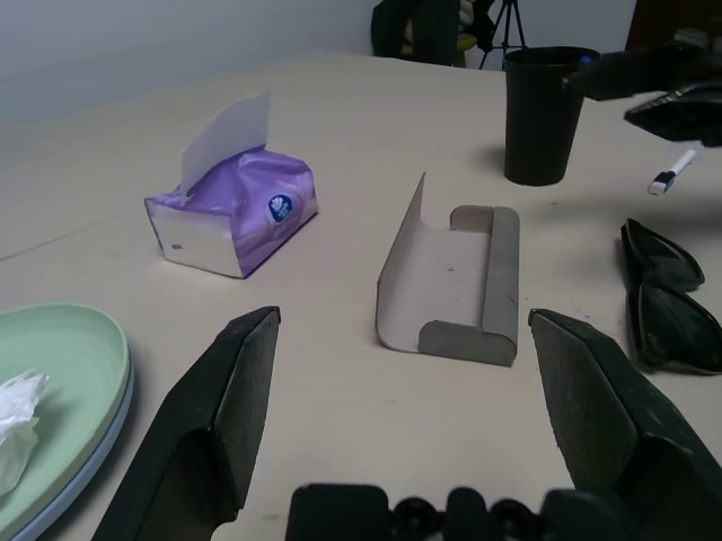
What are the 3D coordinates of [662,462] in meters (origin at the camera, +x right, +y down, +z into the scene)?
(0.047, 0.030, 0.069)

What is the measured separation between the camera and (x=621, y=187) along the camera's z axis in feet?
1.373

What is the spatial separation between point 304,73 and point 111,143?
1.514ft

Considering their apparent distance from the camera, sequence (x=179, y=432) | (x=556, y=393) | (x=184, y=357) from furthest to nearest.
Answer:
(x=184, y=357), (x=556, y=393), (x=179, y=432)

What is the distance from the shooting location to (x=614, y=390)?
0.078m

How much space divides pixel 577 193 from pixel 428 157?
0.575 ft

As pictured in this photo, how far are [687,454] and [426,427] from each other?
0.568 ft

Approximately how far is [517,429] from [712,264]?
0.698ft

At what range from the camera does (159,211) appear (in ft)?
1.144

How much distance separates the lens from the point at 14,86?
1.132 metres

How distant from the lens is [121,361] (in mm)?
249

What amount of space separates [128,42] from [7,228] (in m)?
1.038

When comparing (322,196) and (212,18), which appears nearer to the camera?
(322,196)

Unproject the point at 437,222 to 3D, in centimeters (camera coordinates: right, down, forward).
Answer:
(6.8, -4.3, 39.9)

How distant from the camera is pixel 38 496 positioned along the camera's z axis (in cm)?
18.8

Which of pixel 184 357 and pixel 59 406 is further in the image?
pixel 184 357

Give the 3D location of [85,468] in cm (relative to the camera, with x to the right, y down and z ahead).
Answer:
(-12.9, 9.3, 20.4)

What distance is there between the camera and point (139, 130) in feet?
2.389

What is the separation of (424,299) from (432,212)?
0.432 ft

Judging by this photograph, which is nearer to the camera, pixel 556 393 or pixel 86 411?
pixel 556 393

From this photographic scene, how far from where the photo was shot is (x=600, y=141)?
0.517m

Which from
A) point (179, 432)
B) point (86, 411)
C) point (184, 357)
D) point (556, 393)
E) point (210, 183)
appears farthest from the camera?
point (210, 183)

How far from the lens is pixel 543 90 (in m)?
0.378
